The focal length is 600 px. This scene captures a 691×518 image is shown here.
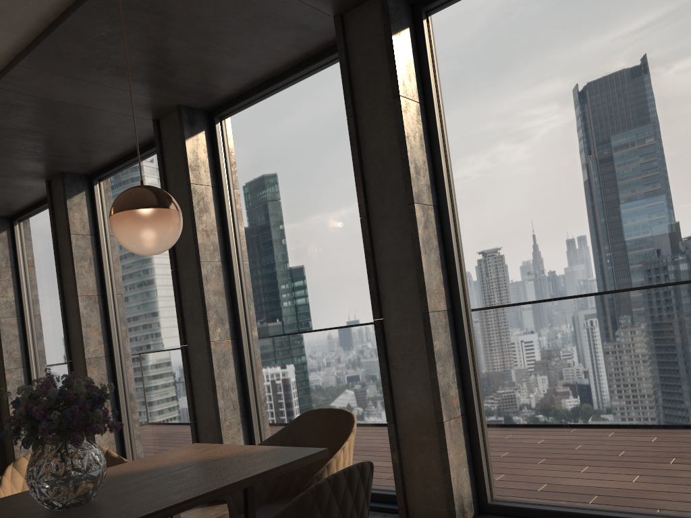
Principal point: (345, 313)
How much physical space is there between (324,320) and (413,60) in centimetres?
174

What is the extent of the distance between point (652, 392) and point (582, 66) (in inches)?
63.9

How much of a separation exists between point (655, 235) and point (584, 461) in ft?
3.84

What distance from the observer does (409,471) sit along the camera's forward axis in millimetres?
3418

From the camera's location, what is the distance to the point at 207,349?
4472mm

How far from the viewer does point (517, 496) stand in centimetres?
329

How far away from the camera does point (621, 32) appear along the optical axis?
9.22 ft

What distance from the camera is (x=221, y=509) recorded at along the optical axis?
4.27 metres

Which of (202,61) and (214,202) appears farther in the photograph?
(214,202)

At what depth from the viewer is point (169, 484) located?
1.85 meters

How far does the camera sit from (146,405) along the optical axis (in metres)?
5.59

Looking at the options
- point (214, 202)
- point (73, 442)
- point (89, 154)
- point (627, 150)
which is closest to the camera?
point (73, 442)

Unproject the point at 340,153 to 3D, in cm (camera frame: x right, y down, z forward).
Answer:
(-3, -106, 393)

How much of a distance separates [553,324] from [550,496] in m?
0.92

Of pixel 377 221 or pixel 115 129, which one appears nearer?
pixel 377 221

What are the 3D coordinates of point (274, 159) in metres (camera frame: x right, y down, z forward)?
(-0.52, -1.12, 4.32)

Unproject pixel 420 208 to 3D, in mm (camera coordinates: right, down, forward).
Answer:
(411, -582, 3283)

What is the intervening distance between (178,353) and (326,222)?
2.02m

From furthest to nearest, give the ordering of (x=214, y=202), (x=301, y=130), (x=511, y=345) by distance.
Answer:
1. (x=214, y=202)
2. (x=301, y=130)
3. (x=511, y=345)

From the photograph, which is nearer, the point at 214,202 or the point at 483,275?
the point at 483,275

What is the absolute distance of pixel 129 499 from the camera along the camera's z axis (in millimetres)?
1723

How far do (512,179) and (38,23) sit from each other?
273cm

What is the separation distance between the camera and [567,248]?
304 cm
